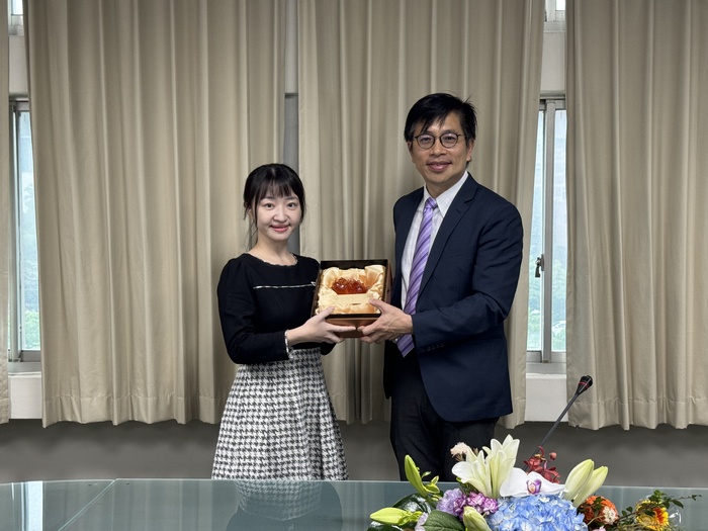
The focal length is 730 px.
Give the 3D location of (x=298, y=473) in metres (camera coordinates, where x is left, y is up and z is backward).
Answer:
(0.17, -0.66, -2.29)

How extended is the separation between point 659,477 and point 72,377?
2.40 m

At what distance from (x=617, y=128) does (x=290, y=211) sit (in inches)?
50.6

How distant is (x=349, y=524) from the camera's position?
4.37ft

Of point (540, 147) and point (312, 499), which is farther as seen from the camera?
point (540, 147)

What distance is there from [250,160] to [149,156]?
1.34 feet

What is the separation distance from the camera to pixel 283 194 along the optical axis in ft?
7.77

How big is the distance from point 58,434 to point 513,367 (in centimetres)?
190

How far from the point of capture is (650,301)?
2736 mm

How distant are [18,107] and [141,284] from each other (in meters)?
0.96

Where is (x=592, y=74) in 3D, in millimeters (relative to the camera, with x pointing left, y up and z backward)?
(-900, 723, -2742)

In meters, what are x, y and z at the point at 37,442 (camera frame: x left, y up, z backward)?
(1.33, -0.75, -3.06)

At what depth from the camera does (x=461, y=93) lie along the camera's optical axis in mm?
2770

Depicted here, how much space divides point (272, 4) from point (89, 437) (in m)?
1.92

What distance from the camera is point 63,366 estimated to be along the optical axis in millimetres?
2924

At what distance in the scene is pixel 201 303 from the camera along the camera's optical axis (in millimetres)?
2842

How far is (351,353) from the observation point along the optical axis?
287 cm

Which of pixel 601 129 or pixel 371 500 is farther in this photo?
pixel 601 129

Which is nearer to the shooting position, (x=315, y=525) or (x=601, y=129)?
(x=315, y=525)

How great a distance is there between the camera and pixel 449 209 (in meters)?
2.32

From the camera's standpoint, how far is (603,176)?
2.76 m
